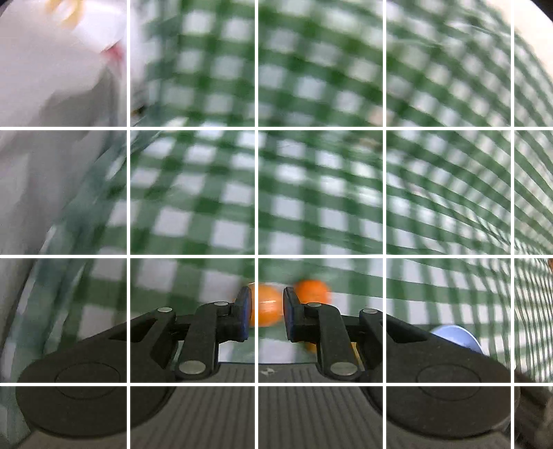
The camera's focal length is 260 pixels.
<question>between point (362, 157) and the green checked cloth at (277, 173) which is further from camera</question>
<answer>point (362, 157)</answer>
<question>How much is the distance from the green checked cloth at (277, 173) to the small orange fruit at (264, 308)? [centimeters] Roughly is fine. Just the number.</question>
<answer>20</answer>
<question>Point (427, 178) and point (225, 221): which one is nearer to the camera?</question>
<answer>point (225, 221)</answer>
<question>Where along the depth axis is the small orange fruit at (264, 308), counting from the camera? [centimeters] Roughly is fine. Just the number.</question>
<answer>21</answer>
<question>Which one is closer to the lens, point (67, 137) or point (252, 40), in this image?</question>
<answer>point (67, 137)</answer>
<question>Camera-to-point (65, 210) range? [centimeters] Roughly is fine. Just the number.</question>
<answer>19</answer>
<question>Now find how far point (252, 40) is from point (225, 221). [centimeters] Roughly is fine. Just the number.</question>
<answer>25</answer>
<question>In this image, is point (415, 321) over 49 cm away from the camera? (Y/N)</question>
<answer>N</answer>
